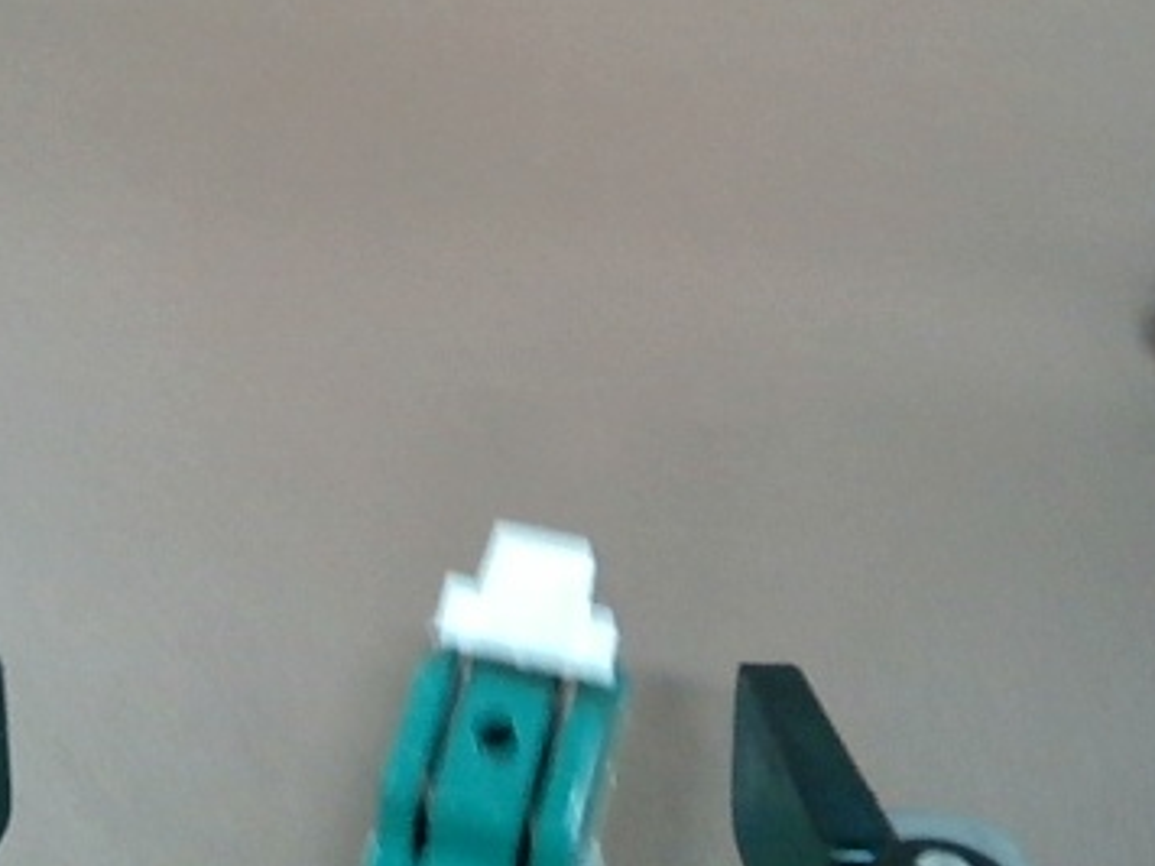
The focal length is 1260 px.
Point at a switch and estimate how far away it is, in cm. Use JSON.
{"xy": [494, 809], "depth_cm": 24.8}
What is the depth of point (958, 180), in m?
0.39
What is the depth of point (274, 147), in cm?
42.6
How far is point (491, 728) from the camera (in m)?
0.26
